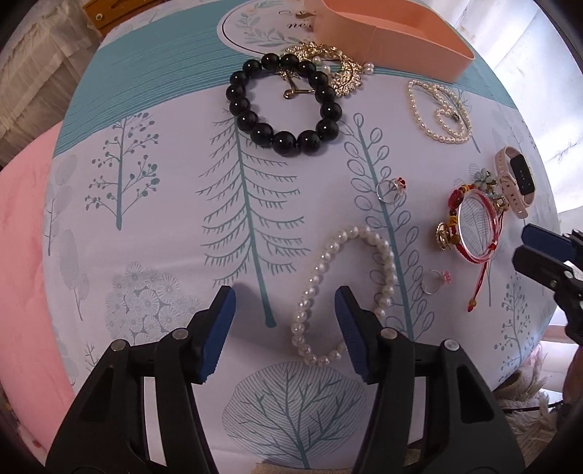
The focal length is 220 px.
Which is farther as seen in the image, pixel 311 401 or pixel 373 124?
pixel 373 124

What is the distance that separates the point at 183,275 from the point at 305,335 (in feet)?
0.273

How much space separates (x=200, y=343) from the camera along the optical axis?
0.230 ft

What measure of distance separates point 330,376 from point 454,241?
4.87 inches

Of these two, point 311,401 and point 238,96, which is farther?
point 238,96

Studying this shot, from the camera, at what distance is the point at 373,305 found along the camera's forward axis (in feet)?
0.409

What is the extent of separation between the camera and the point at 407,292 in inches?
4.94

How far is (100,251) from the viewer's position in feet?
0.425

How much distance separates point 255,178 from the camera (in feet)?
0.451

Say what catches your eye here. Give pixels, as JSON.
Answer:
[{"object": "black bead bracelet", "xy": [284, 106]}, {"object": "white pearl bracelet", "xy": [313, 280]}, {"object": "pink bed", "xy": [22, 255]}]

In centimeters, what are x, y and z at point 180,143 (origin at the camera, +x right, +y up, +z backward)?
(-7.6, 6.2, -14.2)

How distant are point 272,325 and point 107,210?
151mm

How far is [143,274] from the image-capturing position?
127mm

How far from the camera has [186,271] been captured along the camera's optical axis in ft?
0.420

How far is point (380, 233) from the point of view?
0.433ft

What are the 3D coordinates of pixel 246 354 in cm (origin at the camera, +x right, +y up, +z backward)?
(-2.4, -7.6, -12.0)
